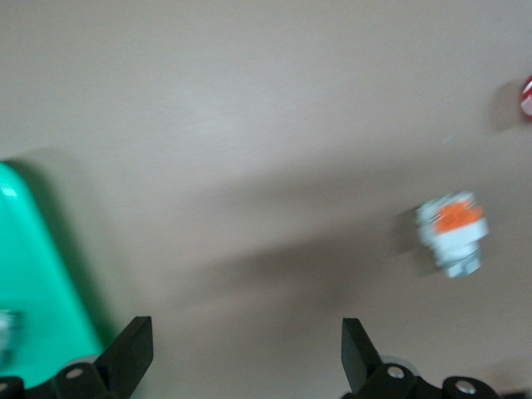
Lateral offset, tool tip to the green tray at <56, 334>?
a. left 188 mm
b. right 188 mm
a
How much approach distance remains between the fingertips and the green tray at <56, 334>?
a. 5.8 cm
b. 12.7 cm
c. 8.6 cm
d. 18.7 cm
b
